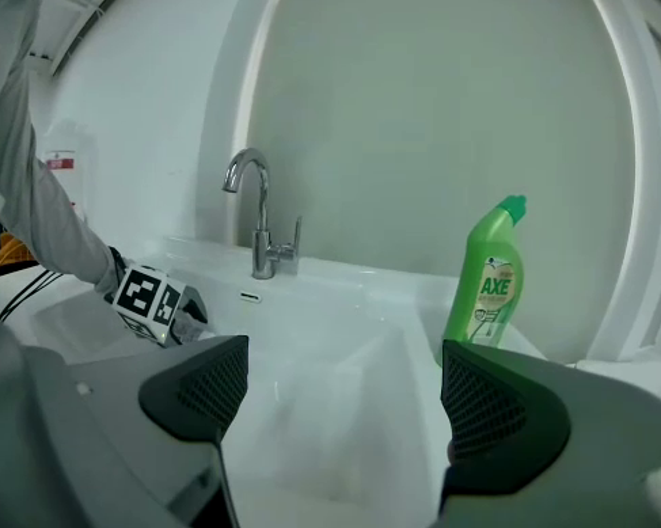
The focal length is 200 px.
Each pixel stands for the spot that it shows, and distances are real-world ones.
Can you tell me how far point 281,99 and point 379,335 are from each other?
0.708 metres

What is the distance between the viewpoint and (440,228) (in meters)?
0.523

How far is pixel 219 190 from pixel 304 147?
0.296 metres

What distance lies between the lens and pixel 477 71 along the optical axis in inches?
14.25

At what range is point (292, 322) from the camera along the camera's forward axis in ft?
1.281

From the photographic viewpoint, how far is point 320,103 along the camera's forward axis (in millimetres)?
501

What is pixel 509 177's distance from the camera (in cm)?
43.4

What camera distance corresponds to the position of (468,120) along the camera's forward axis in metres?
0.419

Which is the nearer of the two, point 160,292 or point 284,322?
point 160,292

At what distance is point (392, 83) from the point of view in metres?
0.439

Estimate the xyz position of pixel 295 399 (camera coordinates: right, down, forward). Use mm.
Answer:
(-61, 231, 318)

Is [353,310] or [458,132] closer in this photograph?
[353,310]

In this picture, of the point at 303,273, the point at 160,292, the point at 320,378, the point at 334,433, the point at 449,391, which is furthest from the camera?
the point at 303,273

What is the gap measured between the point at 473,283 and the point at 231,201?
27.18 inches

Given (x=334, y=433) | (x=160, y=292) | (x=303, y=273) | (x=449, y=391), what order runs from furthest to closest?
(x=303, y=273) → (x=334, y=433) → (x=160, y=292) → (x=449, y=391)

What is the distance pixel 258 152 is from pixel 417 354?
0.409 metres

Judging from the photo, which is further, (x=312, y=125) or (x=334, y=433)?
(x=312, y=125)

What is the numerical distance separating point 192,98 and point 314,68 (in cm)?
38.2

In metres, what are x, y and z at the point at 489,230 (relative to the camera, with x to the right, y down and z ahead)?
(0.176, -0.035, 0.188)

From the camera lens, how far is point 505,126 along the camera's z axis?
1.292 feet

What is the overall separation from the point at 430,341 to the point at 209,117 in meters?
0.747

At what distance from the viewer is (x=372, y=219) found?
560mm

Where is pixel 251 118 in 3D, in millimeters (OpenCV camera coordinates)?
(-268, -472, 560)
